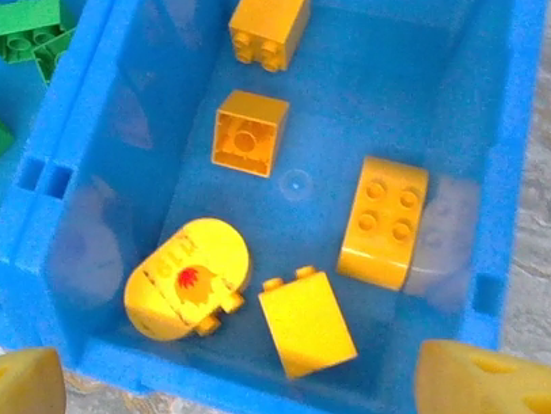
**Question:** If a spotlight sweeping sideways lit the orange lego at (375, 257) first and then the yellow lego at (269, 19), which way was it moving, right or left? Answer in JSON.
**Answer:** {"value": "left"}

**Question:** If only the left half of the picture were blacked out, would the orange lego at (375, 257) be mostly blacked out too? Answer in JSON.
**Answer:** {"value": "no"}

